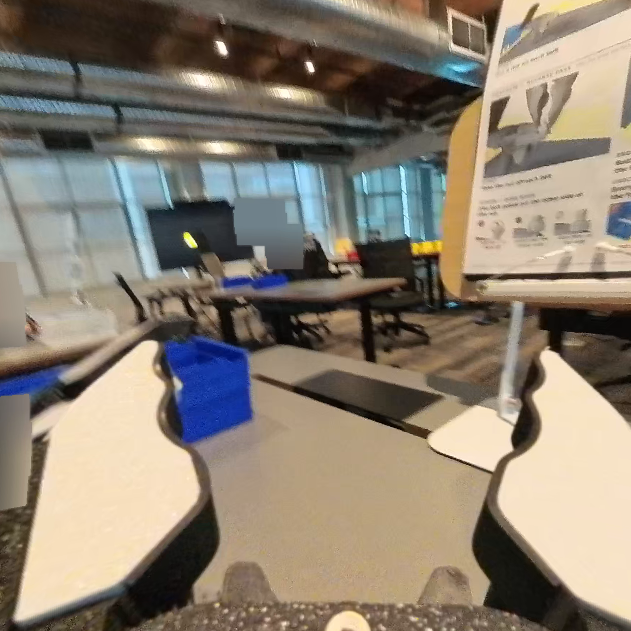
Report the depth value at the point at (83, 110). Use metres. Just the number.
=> 4.95
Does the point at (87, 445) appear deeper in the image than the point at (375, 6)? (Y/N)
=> N
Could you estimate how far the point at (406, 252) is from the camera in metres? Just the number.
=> 3.92
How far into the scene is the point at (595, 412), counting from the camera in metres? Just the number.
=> 0.08
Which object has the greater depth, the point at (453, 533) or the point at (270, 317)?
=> point at (270, 317)
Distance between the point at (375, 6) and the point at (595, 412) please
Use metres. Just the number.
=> 4.18
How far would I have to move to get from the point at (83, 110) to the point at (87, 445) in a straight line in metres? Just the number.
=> 5.92
